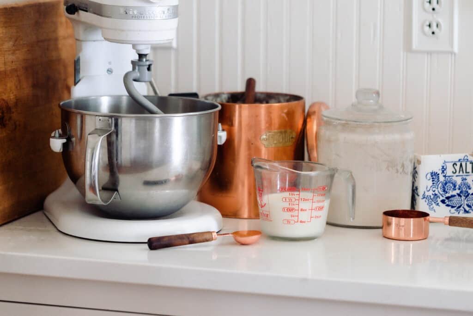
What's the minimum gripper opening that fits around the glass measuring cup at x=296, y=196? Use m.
0.14 metres or so.
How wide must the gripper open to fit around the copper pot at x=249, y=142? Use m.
Around 0.19 metres, I'd say.
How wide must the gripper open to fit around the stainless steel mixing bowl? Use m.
I'd estimate 0.22 metres.
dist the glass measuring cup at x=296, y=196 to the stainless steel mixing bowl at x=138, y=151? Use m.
About 0.24 metres apart.
